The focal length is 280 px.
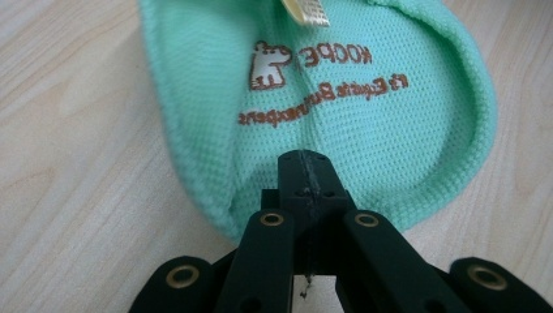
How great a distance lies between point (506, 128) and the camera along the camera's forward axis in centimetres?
13.2

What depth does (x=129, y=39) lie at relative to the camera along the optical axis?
0.410ft

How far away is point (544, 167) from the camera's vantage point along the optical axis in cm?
12.8

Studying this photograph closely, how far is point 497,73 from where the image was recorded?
140 millimetres

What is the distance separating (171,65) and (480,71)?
0.125 meters

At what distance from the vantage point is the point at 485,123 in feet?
0.370

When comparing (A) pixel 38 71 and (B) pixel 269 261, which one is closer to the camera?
(B) pixel 269 261

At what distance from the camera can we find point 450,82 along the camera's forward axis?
0.120 metres

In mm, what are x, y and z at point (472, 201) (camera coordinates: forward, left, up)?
(120, -84, -19)

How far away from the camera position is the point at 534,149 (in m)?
0.130

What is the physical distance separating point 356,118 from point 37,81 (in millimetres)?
129

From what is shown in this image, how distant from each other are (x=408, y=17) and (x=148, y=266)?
15.1 centimetres

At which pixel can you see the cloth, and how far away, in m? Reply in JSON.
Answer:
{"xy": [339, 98], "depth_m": 0.102}

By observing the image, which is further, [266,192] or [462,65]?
[462,65]

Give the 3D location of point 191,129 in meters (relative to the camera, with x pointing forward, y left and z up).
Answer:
(0.096, 0.029, 0.009)

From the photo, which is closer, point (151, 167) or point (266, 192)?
point (266, 192)

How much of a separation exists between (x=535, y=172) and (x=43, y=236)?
0.666 ft

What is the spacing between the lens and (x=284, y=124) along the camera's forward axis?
0.100 meters
